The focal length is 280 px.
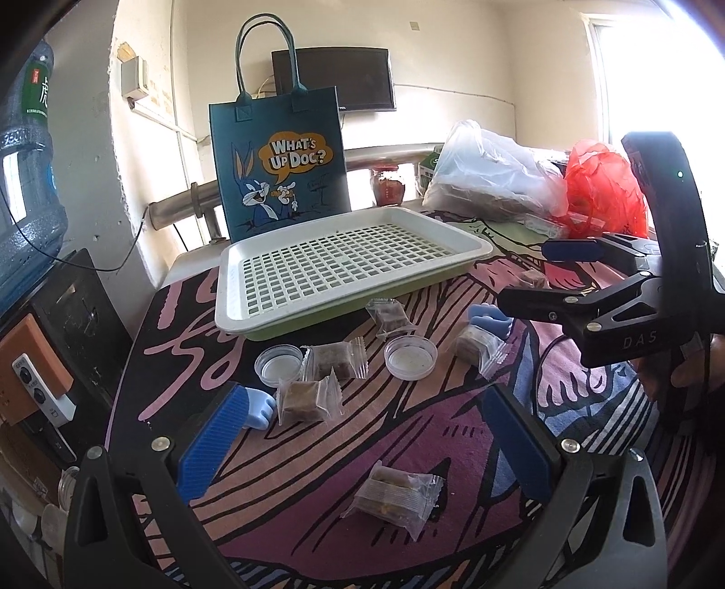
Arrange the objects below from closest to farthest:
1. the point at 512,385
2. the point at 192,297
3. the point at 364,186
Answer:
1. the point at 512,385
2. the point at 192,297
3. the point at 364,186

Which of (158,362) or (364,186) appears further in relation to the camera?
(364,186)

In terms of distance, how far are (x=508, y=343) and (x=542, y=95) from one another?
8.968 feet

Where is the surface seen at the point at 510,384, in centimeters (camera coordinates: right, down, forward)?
(11.0, 6.1, 18.4)

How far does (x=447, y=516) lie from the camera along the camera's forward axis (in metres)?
0.113

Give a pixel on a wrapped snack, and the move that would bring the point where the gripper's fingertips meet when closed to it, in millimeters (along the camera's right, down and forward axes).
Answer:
(393, 499), offset (14, 62, -18)

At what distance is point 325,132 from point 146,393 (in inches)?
20.59

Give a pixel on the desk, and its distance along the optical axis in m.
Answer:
(318, 522), 0.117 m

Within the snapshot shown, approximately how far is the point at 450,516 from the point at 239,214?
54.8cm

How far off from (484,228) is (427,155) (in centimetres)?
36.6

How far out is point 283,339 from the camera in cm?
25.7

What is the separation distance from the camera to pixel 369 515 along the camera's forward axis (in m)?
0.120

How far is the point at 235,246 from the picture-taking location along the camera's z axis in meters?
0.406

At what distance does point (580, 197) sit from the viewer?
382mm

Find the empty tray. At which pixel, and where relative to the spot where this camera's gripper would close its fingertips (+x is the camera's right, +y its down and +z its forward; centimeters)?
(350, 268), offset (-1.7, -7.8, 21.3)

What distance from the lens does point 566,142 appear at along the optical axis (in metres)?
1.599

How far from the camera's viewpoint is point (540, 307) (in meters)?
0.127

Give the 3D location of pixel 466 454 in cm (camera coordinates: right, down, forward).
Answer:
(6.3, 9.2, 14.5)

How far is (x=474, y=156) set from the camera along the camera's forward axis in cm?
47.1

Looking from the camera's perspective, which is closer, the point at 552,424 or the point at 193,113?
the point at 552,424
